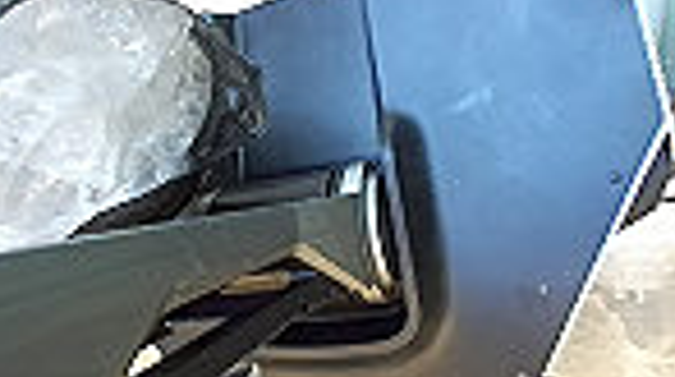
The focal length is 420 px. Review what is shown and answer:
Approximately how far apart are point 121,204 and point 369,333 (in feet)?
0.72

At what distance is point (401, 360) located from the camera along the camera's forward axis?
355mm

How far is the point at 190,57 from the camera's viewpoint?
0.29 metres

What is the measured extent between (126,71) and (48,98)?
48 mm

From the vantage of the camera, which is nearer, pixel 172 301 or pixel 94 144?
pixel 172 301

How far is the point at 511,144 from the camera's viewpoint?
0.37m

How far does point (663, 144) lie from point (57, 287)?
0.41 meters

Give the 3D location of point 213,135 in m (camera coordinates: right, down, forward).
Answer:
(-0.096, -0.041, 0.320)

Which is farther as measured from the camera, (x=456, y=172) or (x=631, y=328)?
(x=631, y=328)

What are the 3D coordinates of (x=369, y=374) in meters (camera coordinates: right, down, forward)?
(0.028, 0.162, 0.359)

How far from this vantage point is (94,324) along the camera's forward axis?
0.382 ft

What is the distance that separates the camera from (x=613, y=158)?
0.34 m

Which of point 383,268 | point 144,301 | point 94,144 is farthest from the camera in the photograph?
point 383,268

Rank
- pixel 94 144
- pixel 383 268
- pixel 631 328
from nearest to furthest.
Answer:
1. pixel 94 144
2. pixel 383 268
3. pixel 631 328

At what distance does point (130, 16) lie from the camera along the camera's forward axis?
0.26 meters

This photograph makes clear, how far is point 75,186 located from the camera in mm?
238

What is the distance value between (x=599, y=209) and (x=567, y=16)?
0.17 meters

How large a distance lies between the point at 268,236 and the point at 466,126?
0.795ft

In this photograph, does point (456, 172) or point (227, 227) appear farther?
point (456, 172)

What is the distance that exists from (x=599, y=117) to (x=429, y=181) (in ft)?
0.48

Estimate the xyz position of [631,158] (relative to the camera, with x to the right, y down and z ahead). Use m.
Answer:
(0.236, -0.024, 0.338)

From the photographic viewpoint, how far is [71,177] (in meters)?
0.23

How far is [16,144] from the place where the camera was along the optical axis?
214mm
